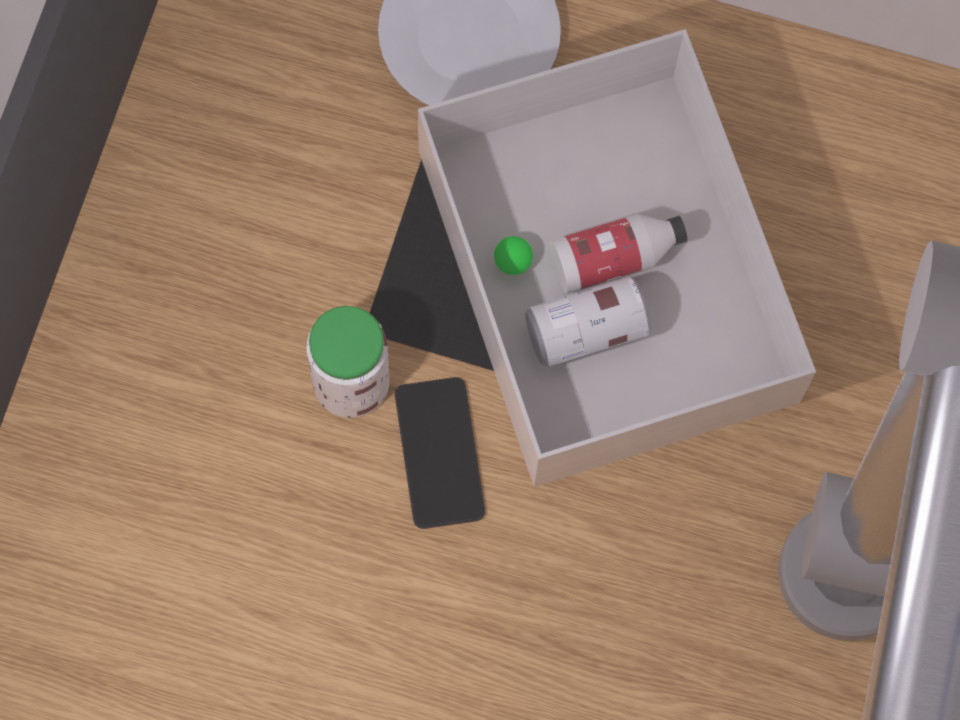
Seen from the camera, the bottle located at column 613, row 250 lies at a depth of 266cm.
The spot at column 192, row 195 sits 273cm from the camera.
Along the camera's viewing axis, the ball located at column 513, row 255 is 267cm out.
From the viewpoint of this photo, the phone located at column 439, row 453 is 265cm away.
